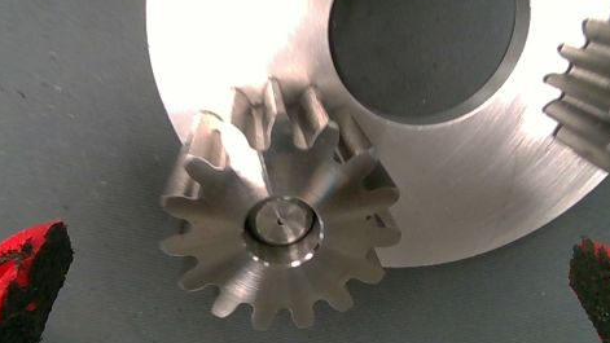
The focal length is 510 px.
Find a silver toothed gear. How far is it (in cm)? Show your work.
Position in the image: (282, 192)
Edges: (194, 258), (373, 153)
Size in the image = √((373 - 194)² + (258 - 153)²) = 208 px
True size ≈ 4.3 cm
Depth = focal length × true size / size in the image = 510 × 4.3 / 208 = 10.5 cm
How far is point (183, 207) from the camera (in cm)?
9.9
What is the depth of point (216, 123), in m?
0.121
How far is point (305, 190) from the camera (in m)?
0.100
